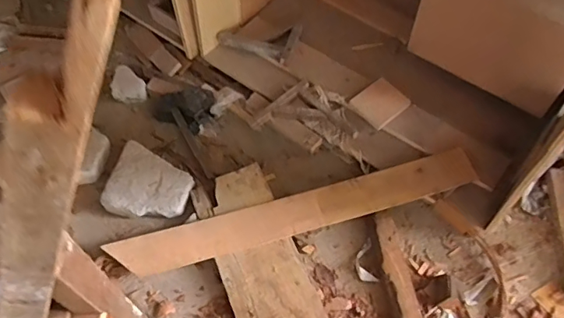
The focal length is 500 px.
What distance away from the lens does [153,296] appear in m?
1.140

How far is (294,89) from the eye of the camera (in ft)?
4.389

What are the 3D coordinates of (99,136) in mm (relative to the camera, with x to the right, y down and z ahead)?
(-467, -57, 1270)

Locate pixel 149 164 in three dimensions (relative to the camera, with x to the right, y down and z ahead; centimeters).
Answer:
(-32.8, 1.3, 123.3)

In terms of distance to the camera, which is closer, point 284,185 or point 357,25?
point 284,185

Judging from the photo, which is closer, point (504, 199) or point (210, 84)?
point (504, 199)

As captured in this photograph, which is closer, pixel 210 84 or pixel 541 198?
pixel 541 198

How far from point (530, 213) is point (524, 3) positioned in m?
0.499

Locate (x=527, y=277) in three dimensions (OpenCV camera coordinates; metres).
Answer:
(0.570, 0.274, 1.152)

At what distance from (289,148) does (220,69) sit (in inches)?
12.66

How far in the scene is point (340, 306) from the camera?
1.117 meters

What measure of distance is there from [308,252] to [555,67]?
0.720 m

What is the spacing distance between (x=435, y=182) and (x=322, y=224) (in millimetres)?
293

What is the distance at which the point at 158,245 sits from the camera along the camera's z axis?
1144mm

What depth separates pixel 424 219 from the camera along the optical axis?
1.234 m

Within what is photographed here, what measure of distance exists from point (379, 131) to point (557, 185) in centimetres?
45.1

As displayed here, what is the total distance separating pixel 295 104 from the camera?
1312 mm

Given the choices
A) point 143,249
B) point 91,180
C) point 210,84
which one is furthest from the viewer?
point 210,84

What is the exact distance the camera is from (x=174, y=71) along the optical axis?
4.825 feet

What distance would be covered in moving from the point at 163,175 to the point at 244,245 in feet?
0.872

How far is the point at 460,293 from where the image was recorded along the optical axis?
1.111 m

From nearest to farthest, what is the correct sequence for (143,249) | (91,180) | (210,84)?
(143,249) < (91,180) < (210,84)

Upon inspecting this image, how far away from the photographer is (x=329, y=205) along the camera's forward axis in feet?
3.941
